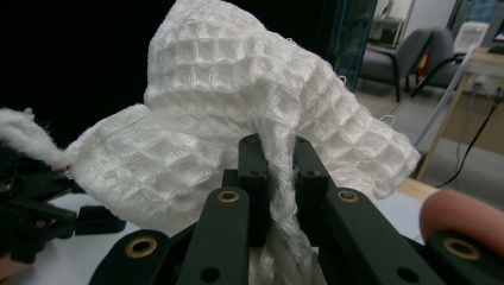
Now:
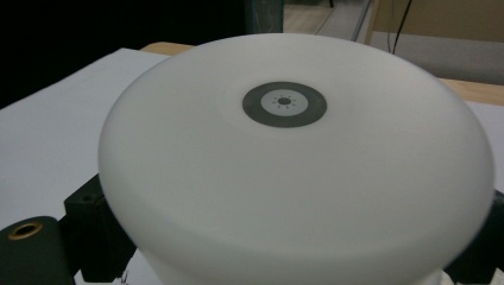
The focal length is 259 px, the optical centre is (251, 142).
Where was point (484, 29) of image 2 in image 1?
out of view
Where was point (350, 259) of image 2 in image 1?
out of view
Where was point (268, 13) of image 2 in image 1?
hidden
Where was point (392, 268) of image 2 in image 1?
out of view
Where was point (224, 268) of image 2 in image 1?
out of view
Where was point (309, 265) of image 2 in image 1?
out of view
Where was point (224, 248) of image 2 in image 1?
out of view
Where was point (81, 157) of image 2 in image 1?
hidden
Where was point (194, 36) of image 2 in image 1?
hidden
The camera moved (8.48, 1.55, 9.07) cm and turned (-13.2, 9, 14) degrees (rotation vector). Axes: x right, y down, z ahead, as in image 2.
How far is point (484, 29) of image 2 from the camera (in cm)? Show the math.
Match in image 1: out of view, so can't triangulate
Estimated depth ≈ 113.8 cm
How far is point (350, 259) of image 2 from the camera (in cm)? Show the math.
Match in image 1: out of view, so can't triangulate
Estimated depth ≈ 5.4 cm
